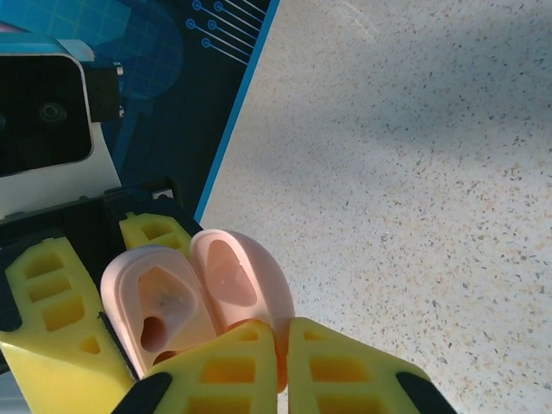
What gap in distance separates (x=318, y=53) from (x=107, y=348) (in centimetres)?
47.9

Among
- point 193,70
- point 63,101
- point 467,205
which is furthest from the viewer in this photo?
point 193,70

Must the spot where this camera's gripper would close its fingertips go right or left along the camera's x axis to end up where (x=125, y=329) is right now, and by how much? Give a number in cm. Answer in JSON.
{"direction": "left", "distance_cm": 4.0}

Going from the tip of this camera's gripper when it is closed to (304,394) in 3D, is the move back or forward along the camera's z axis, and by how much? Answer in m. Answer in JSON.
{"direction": "back", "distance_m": 0.037}

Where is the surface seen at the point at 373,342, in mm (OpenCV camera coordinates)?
(81, 111, 283)

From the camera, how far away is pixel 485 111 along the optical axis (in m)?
0.25

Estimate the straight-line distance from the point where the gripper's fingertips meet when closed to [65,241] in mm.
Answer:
86

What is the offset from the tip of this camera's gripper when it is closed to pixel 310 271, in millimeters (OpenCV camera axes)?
(36, 33, 281)

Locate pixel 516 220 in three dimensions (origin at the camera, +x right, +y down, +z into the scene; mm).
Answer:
(155, 6, 217)

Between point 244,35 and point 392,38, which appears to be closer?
point 392,38

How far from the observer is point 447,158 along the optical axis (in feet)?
0.88

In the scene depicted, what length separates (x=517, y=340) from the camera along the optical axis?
0.20 m

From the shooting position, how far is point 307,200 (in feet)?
1.35

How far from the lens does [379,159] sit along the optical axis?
1.086 feet

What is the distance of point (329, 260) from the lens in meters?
0.35

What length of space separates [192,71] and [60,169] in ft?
2.01

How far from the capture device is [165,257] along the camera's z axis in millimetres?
95

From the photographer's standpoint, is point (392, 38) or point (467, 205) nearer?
point (467, 205)

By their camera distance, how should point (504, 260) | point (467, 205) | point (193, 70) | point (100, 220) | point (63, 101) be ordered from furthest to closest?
1. point (193, 70)
2. point (467, 205)
3. point (504, 260)
4. point (100, 220)
5. point (63, 101)

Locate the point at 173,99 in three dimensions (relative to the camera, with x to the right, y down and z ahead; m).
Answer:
(-0.211, -0.226, 0.686)

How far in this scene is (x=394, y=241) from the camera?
29.2cm

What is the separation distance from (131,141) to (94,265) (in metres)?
0.59

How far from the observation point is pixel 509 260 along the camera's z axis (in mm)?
214

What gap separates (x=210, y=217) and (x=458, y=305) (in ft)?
1.66

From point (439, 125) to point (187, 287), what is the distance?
0.26 m

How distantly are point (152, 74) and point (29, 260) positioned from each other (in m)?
0.63

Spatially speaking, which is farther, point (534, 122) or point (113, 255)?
point (534, 122)
